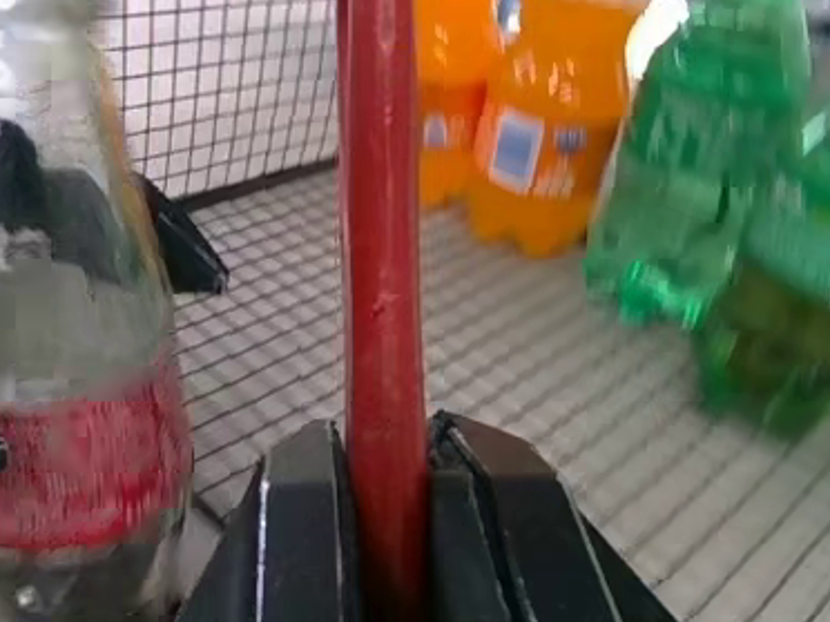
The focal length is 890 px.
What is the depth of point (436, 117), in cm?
40.4
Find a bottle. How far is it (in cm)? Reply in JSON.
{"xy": [556, 103], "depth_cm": 36.6}
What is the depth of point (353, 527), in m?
0.075
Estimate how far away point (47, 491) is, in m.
0.162
